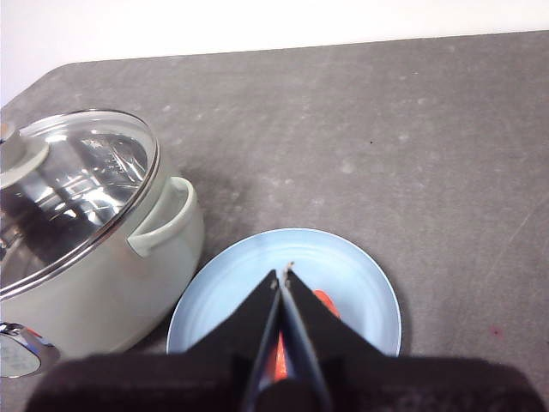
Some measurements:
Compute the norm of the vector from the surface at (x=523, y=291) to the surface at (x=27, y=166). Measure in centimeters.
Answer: 42.3 cm.
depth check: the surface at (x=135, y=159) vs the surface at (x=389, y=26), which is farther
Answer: The surface at (x=389, y=26).
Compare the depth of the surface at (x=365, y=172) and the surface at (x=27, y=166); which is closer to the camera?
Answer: The surface at (x=27, y=166).
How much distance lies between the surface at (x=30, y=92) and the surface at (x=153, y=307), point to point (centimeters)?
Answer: 77.1 cm.
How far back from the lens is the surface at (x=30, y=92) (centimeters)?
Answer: 86.7 cm.
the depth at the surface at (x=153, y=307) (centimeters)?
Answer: 34.1 cm.
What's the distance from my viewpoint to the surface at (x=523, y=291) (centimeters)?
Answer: 32.9 cm.
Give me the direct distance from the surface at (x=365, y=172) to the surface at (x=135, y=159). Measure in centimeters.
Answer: 26.3 cm.
